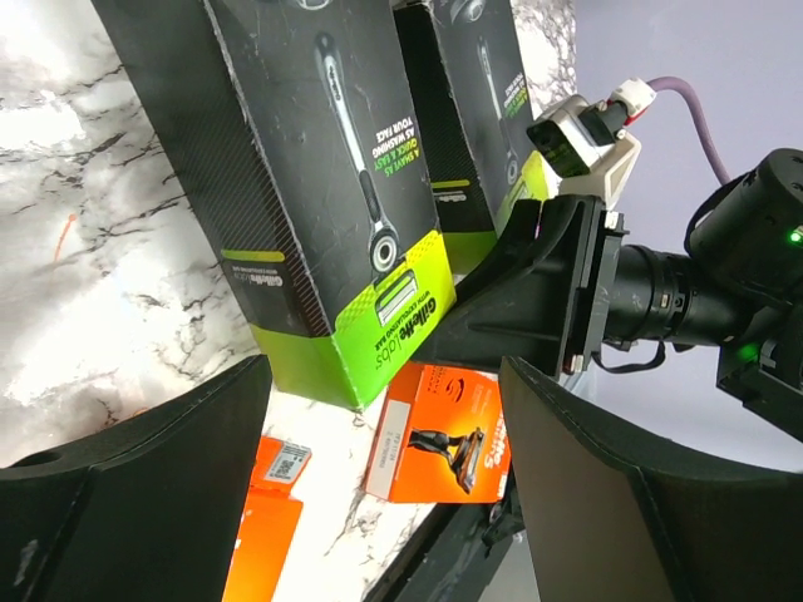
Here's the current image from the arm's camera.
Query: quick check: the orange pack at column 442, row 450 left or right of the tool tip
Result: Right
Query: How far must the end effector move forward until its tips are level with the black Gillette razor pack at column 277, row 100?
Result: Approx. 0.08 meters
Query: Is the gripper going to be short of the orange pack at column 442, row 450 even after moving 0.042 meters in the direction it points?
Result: Yes
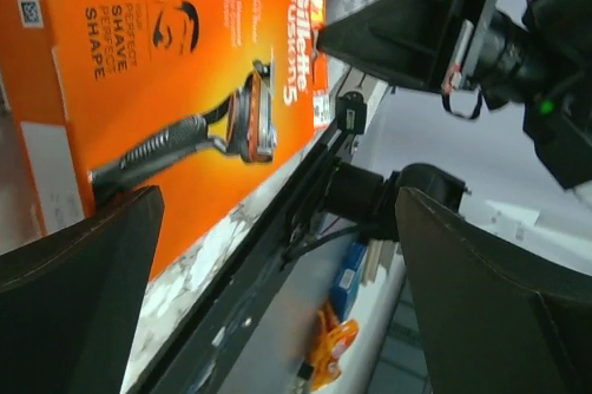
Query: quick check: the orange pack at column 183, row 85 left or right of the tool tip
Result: Left
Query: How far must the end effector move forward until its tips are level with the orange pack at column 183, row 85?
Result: Approx. 0.04 meters
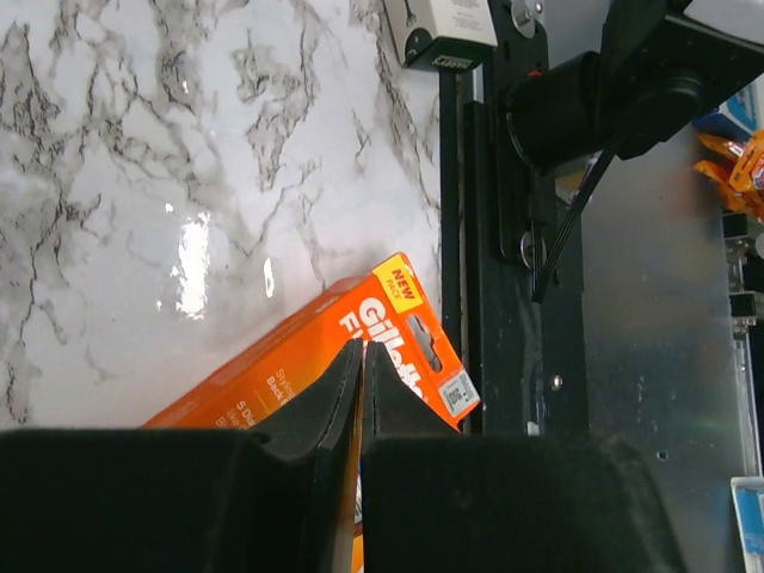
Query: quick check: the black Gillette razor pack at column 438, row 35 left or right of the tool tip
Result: Right
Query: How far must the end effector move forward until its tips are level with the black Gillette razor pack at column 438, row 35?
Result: Approx. 0.19 meters
